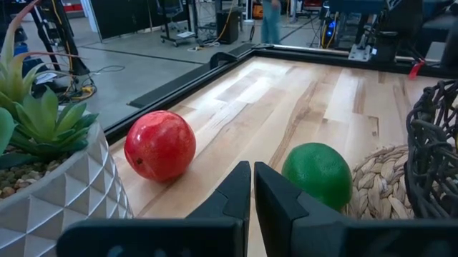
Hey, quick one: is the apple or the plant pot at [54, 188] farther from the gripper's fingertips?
the apple
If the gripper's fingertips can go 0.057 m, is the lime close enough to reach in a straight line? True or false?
false
